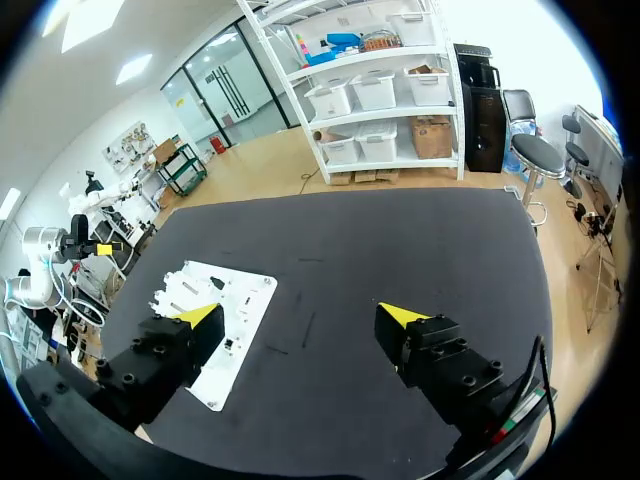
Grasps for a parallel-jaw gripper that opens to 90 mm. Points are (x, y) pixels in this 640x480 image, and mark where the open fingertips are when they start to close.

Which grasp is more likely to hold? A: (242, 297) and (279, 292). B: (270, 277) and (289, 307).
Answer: A

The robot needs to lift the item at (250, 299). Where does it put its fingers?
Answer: [[246, 322], [265, 287]]

